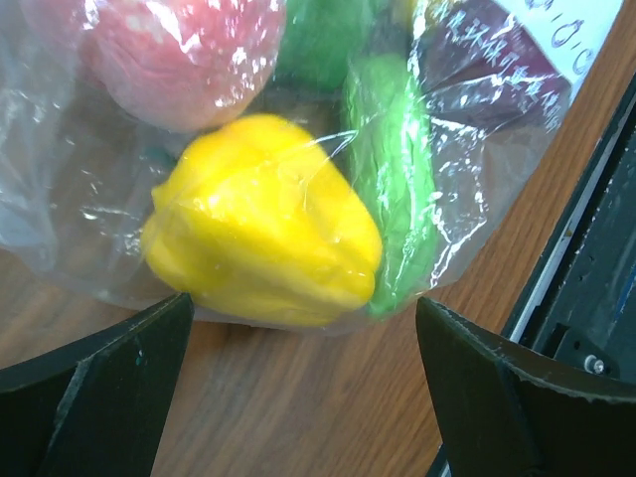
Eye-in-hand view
Operator: If the image is rotated 180 degrees, which side of the green bumpy gourd at x=392, y=178 does the yellow pepper at x=256, y=229 end up on: right or left? Answer in JSON.
Robot: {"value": "right"}
Operator: If the gripper drifted off the yellow pepper at x=256, y=229 and ended up over the green bumpy gourd at x=392, y=178, which way did it drift, right or left? Answer in JSON.
Robot: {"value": "right"}
